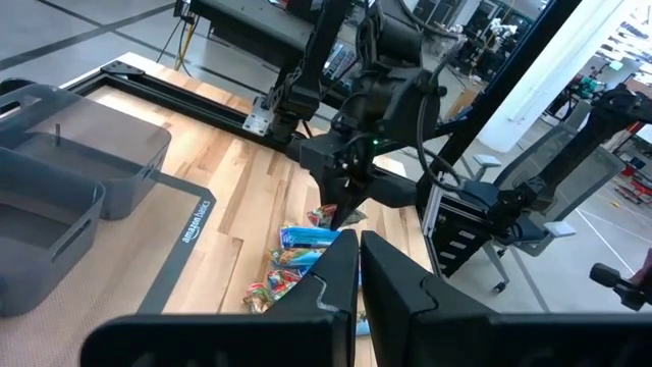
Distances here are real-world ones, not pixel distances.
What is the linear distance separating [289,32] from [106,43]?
88.75 inches

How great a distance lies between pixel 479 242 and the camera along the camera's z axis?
0.866 m

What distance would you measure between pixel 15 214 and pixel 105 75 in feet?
1.203

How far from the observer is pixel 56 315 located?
332 millimetres

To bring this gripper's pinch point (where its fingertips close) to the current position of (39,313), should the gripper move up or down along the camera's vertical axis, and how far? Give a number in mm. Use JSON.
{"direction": "down", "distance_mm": 108}

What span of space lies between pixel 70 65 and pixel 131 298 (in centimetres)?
240.0

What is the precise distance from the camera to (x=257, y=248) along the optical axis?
506 millimetres

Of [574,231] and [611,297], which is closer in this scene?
[574,231]

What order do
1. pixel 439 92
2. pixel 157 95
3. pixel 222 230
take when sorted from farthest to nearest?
pixel 157 95 > pixel 222 230 > pixel 439 92

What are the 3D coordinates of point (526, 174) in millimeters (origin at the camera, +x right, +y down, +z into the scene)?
(1270, -76, 2107)

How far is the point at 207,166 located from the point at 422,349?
0.595 metres

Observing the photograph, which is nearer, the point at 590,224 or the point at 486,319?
the point at 486,319

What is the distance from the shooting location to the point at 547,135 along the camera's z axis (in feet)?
6.764

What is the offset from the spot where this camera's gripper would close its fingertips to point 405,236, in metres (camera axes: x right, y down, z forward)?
(0.152, 0.084, 0.582)

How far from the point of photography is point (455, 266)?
36.32 inches

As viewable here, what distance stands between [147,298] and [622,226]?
556.0cm

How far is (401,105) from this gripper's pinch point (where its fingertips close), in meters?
0.259

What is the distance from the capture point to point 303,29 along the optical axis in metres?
1.050

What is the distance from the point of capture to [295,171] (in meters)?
0.700

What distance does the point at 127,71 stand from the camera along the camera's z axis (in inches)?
26.93

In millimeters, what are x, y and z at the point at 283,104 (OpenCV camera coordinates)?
(-90, -165, 663)

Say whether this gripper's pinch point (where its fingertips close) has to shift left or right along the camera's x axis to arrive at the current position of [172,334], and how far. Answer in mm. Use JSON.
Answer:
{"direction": "left", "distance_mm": 27}

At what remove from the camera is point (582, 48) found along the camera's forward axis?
11.094 feet

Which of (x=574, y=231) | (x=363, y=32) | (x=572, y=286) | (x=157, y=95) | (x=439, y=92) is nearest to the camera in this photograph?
(x=439, y=92)

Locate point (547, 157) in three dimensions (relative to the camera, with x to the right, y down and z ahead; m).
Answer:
(1.341, -0.178, 2.004)

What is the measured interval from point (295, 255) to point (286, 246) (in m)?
0.033
